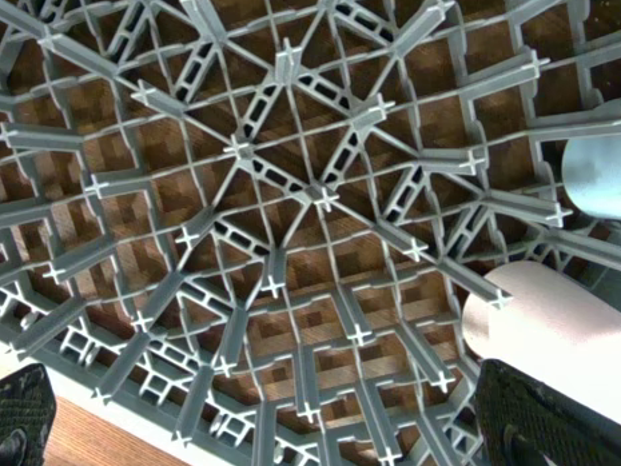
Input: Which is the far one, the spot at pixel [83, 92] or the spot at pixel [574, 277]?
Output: spot at pixel [574, 277]
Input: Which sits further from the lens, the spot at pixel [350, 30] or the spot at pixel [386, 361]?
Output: spot at pixel [386, 361]
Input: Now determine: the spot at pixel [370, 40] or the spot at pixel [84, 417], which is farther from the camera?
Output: spot at pixel [84, 417]
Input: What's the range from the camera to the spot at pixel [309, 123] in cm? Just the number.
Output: 29.4
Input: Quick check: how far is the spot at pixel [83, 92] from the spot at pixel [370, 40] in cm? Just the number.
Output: 19.6
